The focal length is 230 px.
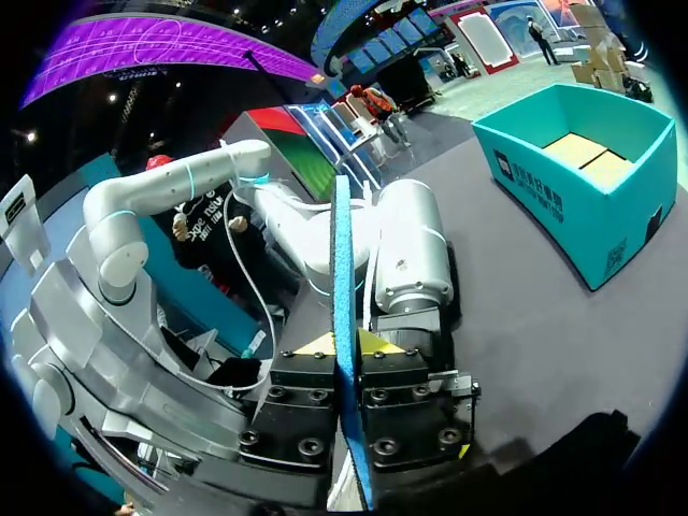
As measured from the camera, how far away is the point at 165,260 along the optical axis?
5.876ft

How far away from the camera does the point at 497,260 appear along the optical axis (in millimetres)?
302

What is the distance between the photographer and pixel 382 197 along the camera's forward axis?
35.1 centimetres

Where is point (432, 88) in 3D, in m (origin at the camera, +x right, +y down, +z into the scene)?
(2.696, -5.120, 5.689)

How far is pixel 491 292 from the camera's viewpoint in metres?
0.272

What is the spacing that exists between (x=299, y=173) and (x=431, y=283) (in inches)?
200.91

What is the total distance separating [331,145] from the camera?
6201mm

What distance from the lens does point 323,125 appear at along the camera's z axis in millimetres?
6291

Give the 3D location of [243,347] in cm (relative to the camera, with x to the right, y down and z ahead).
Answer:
(-119.2, 113.3, 220.5)

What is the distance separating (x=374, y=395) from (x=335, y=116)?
764.9cm

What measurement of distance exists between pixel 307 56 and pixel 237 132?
4.052 metres

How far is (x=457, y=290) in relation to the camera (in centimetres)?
31.8

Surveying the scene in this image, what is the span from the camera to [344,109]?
20.873 ft

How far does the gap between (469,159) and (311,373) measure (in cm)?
70.9

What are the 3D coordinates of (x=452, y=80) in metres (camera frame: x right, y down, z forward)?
(3.293, -5.354, 5.281)

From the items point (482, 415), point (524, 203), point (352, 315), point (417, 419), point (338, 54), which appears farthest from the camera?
point (338, 54)

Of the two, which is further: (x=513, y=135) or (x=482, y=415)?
(x=513, y=135)

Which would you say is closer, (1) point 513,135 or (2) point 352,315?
(2) point 352,315

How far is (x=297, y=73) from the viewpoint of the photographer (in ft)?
19.359

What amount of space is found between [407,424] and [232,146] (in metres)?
0.600

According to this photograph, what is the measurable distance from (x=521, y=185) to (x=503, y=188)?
0.118 metres

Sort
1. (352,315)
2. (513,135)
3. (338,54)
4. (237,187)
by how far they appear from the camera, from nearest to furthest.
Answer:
(352,315)
(513,135)
(237,187)
(338,54)

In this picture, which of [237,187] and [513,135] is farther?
[237,187]
